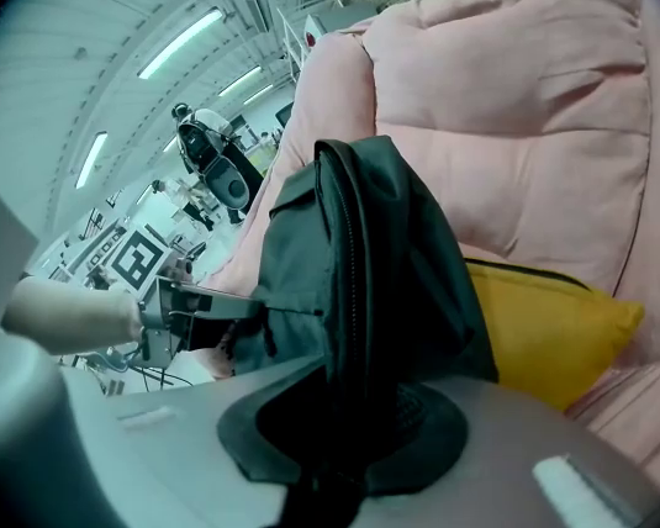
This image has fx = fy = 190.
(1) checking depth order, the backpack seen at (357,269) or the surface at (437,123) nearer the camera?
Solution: backpack seen at (357,269)
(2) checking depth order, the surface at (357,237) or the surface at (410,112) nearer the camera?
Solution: surface at (357,237)
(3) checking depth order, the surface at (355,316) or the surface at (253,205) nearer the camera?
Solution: surface at (355,316)
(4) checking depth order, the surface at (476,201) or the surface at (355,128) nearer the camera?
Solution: surface at (476,201)
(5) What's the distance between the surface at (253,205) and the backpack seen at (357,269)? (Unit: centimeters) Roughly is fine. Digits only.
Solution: 31
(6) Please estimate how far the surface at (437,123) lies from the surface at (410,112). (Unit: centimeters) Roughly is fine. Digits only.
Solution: 4
